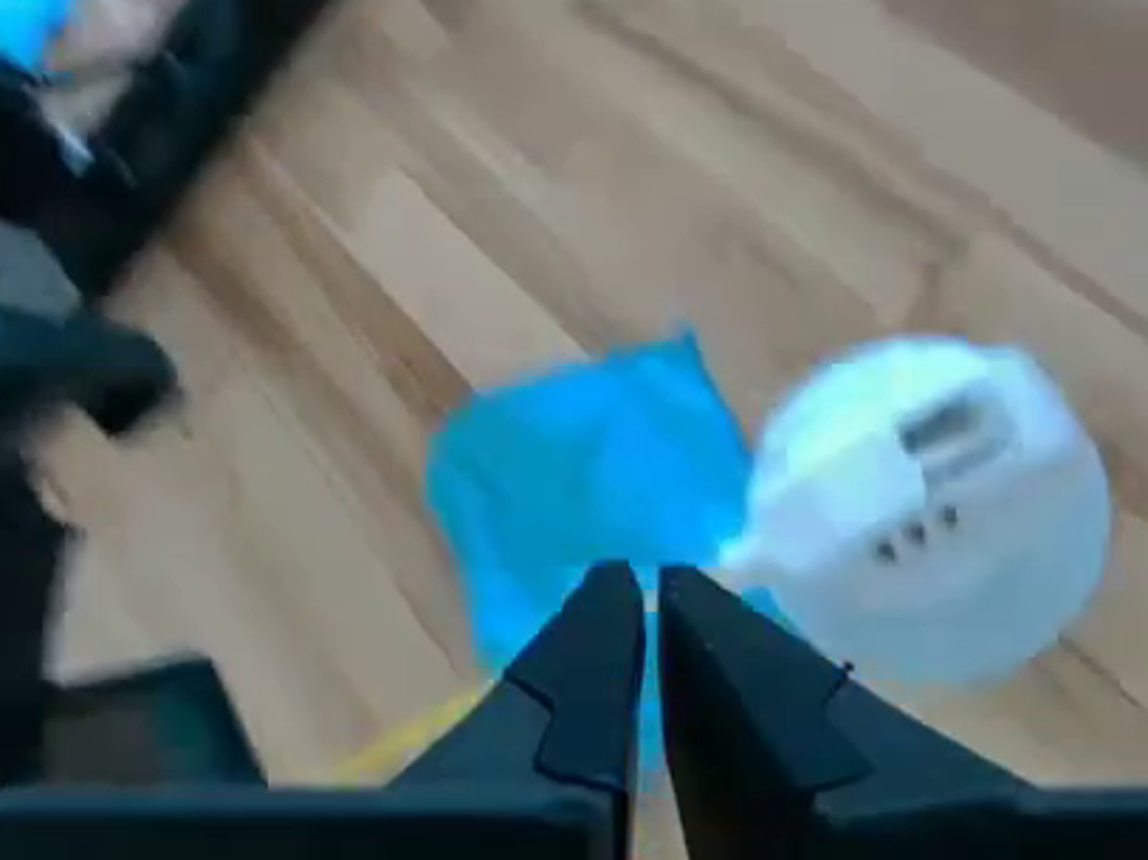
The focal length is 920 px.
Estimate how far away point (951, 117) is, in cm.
33.9
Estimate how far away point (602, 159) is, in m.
0.401
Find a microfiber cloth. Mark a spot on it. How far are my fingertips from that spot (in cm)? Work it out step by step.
Where the fingertips would meet: at (652, 609), depth ≈ 11.0 cm
Microfiber cloth: at (590, 466), depth ≈ 34.8 cm
Ahead = object depth - fingertip depth = 34.8 - 11.0 = 23.8 cm
Right of the fingertips ≈ -0.1 cm
Down from the fingertips ≈ -1.3 cm
Straight-line distance = √(ahead² + right² + down²) = √(23.8² + (-0.1)² + (-1.3)²) = 23.8 cm
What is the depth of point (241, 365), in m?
0.472
